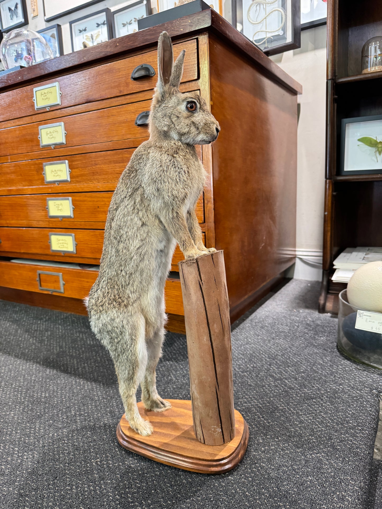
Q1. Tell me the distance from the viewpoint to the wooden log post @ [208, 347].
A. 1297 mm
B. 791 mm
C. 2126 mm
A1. B

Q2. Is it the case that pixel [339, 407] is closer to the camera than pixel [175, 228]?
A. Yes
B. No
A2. B

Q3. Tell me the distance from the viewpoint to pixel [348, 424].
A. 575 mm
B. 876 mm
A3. B

